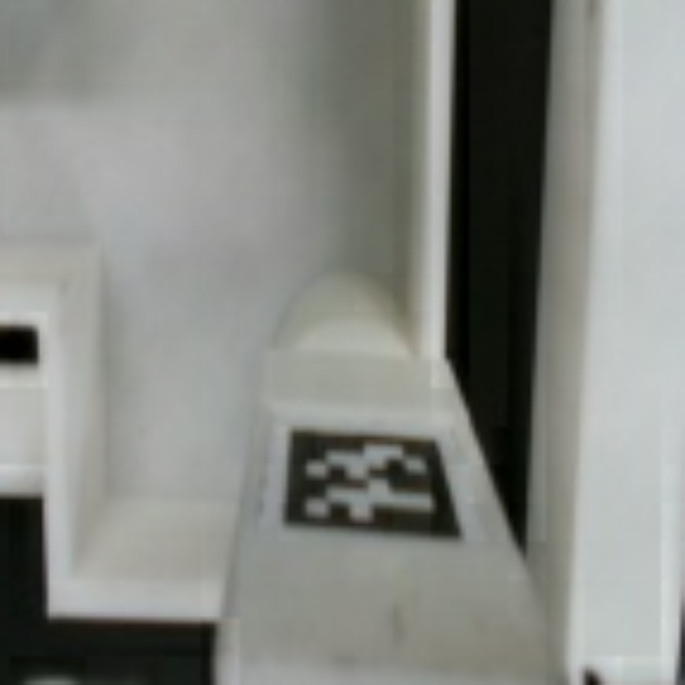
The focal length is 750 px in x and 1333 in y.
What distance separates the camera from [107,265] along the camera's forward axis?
0.505 ft

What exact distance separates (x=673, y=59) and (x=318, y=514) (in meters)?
0.078

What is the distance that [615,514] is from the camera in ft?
0.448

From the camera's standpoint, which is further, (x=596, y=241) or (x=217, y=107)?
(x=217, y=107)

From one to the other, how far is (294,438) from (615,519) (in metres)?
0.067

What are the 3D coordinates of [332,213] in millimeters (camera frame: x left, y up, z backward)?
(2, 15, -153)

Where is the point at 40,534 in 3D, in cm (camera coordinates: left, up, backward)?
(6.6, -2.4, -16.5)

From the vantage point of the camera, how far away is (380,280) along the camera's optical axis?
6.10 inches

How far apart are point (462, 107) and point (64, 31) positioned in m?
0.079

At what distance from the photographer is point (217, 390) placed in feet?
0.518

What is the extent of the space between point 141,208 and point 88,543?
3.9cm

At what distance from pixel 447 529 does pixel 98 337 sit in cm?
9.2

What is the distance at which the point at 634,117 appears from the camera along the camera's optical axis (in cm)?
12.6

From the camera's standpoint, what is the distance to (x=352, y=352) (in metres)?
0.127

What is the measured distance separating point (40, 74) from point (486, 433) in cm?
10.0

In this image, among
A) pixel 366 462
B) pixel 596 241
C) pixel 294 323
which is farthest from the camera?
pixel 294 323

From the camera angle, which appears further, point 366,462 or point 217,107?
point 217,107

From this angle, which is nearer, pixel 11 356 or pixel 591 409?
pixel 591 409

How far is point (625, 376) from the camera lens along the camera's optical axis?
133 millimetres

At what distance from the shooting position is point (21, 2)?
147mm

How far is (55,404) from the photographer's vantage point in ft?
0.433

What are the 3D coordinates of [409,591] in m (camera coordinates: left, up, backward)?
(-0.007, -0.014, -0.075)

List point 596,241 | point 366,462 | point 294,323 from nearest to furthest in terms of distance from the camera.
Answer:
point 366,462 → point 596,241 → point 294,323
